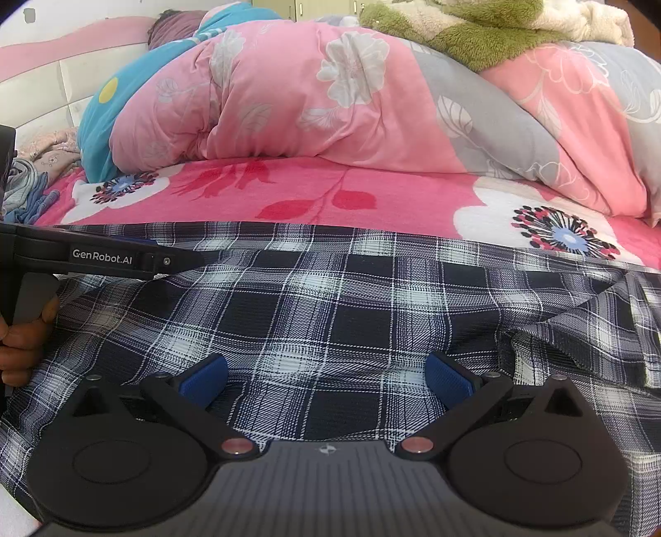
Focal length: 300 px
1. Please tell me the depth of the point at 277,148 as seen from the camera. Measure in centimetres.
38.1cm or so.
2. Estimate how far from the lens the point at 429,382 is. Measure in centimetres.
13.3cm from the camera.
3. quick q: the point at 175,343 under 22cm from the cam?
yes
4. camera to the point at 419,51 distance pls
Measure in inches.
I'd estimate 10.8in.
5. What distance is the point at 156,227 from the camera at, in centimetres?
That's 25.9cm.
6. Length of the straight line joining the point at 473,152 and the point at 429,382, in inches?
Straight line: 11.6in.
